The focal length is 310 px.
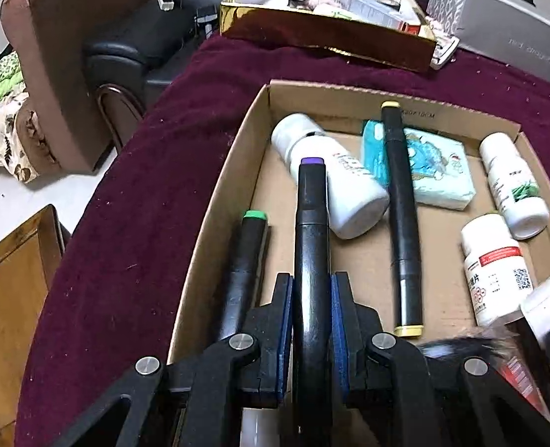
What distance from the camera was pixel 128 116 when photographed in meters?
1.06

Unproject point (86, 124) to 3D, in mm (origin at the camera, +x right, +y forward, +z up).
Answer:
(-783, 1029, 386)

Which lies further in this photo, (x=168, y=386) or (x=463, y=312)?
(x=463, y=312)

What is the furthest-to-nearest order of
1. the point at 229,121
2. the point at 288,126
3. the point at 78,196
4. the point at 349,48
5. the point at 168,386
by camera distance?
the point at 78,196 → the point at 349,48 → the point at 229,121 → the point at 288,126 → the point at 168,386

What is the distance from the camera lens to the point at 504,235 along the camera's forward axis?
125mm

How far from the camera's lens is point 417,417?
0.160ft

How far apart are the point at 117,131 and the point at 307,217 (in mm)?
1294

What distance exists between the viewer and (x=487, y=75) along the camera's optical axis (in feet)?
0.93

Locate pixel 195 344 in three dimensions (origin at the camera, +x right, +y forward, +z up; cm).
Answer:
(-3.3, 11.3, -4.8)

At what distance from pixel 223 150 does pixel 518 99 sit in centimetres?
35.1

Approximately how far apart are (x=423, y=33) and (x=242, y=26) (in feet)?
0.63

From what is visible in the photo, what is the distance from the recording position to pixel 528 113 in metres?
0.25

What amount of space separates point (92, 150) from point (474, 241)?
1369mm

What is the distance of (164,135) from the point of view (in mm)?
203

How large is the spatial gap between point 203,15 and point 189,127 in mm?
1110

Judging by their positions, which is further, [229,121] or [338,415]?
[229,121]

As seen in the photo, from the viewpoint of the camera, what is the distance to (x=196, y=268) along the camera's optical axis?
4.71 inches

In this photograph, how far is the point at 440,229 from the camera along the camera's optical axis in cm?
16.4

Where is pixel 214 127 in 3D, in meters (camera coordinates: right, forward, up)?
(-0.044, 0.207, 0.068)

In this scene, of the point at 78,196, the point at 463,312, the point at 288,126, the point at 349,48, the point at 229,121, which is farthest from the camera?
the point at 78,196

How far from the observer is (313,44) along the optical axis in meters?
0.27

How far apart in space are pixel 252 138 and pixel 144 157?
7.9cm

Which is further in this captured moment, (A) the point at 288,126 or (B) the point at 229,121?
(B) the point at 229,121
